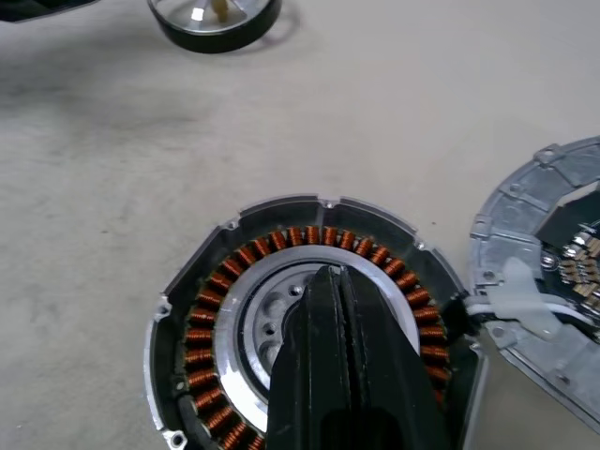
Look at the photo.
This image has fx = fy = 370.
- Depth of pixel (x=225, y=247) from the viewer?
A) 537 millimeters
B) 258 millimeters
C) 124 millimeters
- C
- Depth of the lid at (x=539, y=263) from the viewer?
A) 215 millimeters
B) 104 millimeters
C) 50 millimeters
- B
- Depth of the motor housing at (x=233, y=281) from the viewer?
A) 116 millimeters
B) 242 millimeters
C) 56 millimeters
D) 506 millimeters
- A
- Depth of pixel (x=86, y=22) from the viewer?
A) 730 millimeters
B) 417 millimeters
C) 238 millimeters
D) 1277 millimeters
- C
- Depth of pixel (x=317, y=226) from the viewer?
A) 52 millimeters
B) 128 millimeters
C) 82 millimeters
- B
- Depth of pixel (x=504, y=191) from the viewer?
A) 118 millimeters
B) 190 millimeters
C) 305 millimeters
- A
